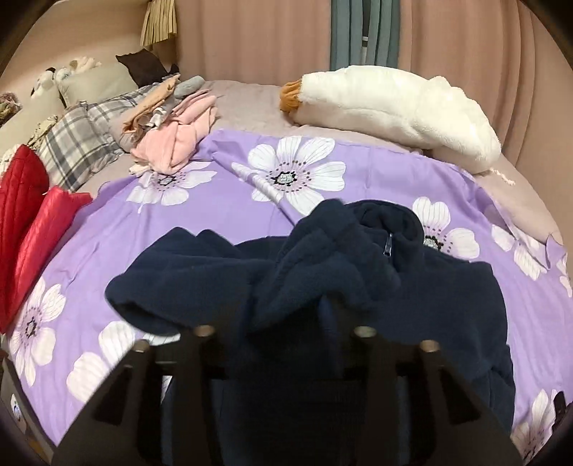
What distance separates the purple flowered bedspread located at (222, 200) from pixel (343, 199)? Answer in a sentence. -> A string stretched from the purple flowered bedspread located at (222, 200) to pixel (343, 199) would measure 21.7 cm.
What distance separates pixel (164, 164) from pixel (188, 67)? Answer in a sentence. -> A string stretched from pixel (164, 164) to pixel (188, 67) would measure 112.0 cm.
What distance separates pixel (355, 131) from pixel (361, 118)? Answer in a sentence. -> A string stretched from pixel (355, 131) to pixel (361, 118) would measure 4.1 cm.
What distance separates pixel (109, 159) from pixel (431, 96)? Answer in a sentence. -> A string stretched from pixel (109, 159) to pixel (431, 96) would measure 100.1 cm.
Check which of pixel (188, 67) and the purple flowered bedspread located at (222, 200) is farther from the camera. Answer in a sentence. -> As for pixel (188, 67) and the purple flowered bedspread located at (222, 200), the farther away is pixel (188, 67).
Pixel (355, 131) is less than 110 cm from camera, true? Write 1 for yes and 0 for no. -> 1
